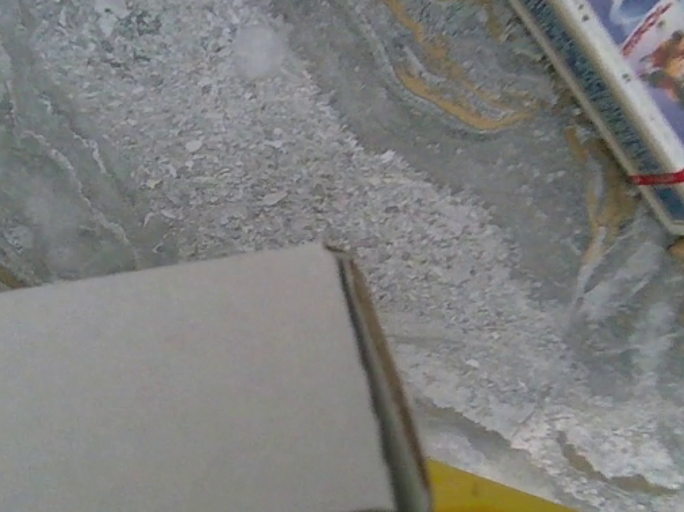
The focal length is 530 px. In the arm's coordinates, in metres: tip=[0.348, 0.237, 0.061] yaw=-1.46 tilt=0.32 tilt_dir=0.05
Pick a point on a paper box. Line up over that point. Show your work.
Paper box: at (641, 33)
Going straight down, the gripper lands at: (317, 392)
Gap right in the picture ≈ 0.069 m
Gap up in the picture ≈ 0.083 m
Picture right, in the arm's axes = (cos(yaw), sin(yaw)) = (cos(-1.46), sin(-1.46)) = (0.111, -0.994)
Picture up, in the arm's axes = (-sin(yaw), cos(yaw)) = (0.994, 0.111)
Move = gap right × picture right + gap up × picture up = 0.069 × (0.111, -0.994) + 0.083 × (0.994, 0.111) = (0.090, -0.059) m
New position = tip + move = (0.348, 0.237) + (0.090, -0.059) = (0.438, 0.178) m
Distance to move = √(0.090² + (-0.059)²) = 0.108 m
Lined up to begin with (within 0.02 m)? 0.108 ≥ 0.02, so no
